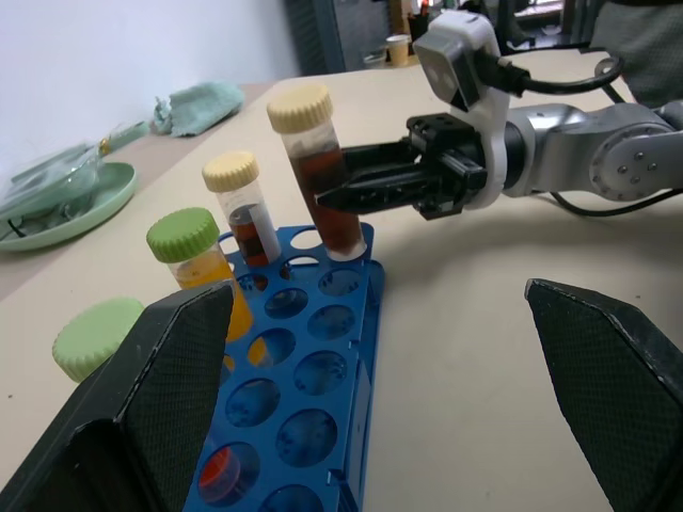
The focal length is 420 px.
The green cap located at 188,232 width?
Answer:
About 32 mm.
